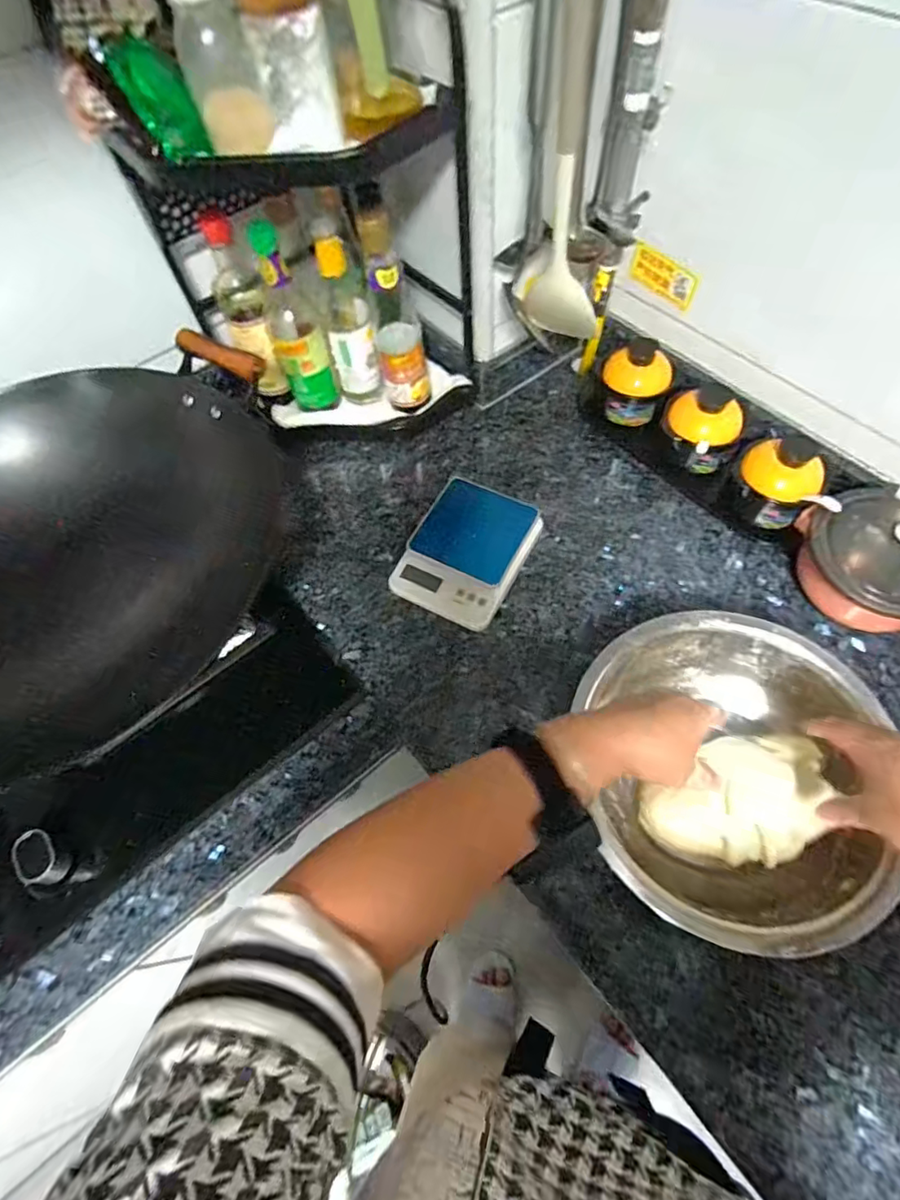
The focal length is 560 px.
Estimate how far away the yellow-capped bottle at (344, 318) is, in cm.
73.6
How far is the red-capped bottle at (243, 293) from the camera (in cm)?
72.2
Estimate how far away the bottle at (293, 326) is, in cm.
70.9
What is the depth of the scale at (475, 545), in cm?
68.9
